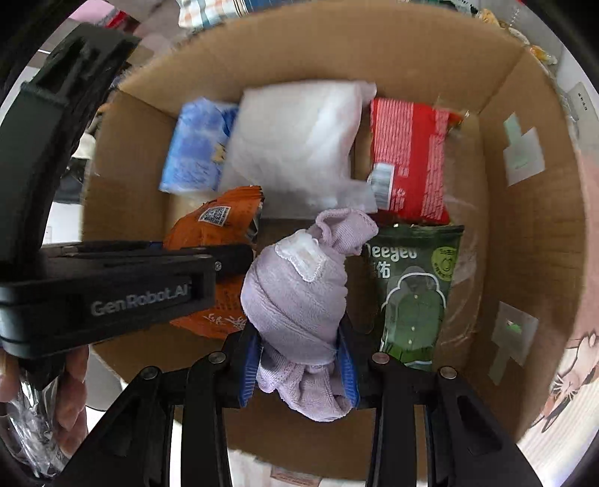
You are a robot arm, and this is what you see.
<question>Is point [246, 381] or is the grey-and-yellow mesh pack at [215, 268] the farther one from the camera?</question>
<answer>Not found</answer>
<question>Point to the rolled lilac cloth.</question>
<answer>[296, 296]</answer>
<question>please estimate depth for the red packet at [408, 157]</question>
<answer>0.132 m</answer>
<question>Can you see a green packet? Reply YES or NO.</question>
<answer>YES</answer>
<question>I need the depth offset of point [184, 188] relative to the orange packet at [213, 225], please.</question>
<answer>0.049 m</answer>
